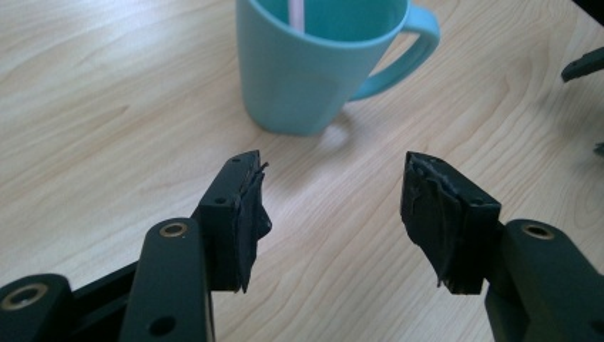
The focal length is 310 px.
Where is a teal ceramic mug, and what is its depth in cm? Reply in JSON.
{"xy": [305, 70], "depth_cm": 15.7}
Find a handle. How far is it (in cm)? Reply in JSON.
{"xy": [420, 24], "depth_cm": 16.9}
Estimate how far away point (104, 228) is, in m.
0.174
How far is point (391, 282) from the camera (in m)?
0.199
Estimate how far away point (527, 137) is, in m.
0.283
